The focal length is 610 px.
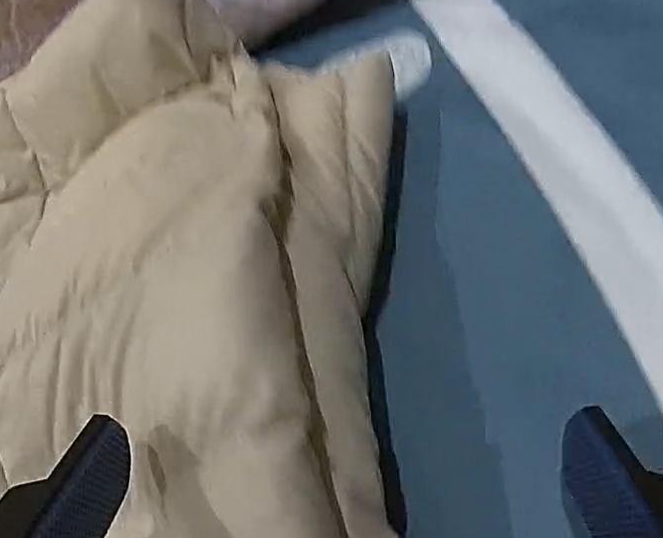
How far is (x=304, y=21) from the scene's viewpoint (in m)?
0.253

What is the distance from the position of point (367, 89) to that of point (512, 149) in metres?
0.050

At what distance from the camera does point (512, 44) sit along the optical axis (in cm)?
20.6

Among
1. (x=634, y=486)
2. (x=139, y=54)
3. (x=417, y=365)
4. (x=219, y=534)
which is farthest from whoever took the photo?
(x=139, y=54)

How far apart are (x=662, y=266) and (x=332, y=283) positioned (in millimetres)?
91

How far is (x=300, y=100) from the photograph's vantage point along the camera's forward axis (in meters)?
0.201

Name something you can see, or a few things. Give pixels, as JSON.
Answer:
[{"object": "jacket", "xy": [71, 364]}]

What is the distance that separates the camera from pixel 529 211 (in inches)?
6.91

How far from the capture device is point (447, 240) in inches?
7.15

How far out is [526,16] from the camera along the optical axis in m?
0.210

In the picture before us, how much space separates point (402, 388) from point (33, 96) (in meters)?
0.185

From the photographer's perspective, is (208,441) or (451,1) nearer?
(208,441)

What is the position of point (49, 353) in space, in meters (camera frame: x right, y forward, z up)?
(-0.082, 0.165, -0.025)

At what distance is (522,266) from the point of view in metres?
0.169

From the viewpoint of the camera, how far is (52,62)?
0.218 metres

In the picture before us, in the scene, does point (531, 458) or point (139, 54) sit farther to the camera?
point (139, 54)

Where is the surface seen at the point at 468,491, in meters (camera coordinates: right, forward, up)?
(0.035, 0.148, -0.057)

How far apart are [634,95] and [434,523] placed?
14.5 centimetres
